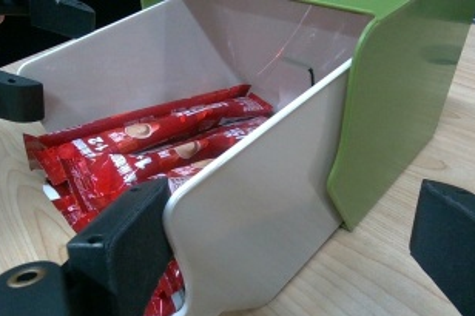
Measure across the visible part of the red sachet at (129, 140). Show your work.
Actual span ≈ 13.3 cm
Opposite edges: (44, 168), (259, 99)
Span in the image = √((259 − 44)² + (168 − 99)²) = 226 px
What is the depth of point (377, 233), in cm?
20.6
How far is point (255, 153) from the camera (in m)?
0.093
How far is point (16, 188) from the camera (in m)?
0.274
